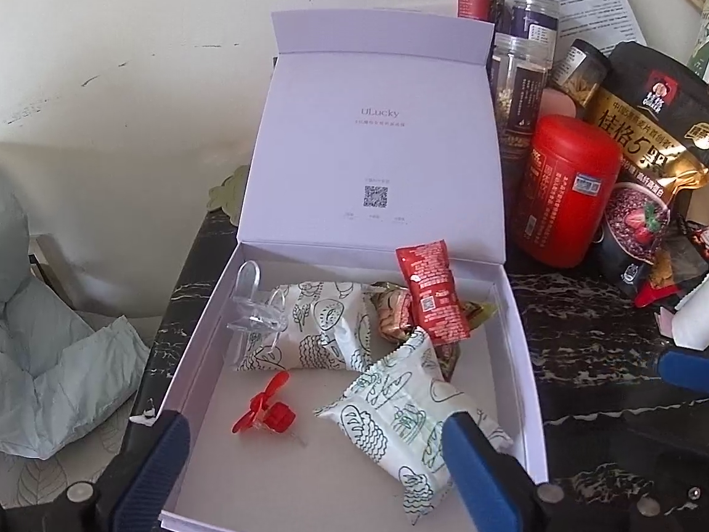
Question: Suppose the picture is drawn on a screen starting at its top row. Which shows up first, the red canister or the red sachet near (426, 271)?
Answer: the red canister

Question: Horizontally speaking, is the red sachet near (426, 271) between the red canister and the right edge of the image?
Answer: no

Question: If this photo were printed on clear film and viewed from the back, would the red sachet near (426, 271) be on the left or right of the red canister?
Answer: right

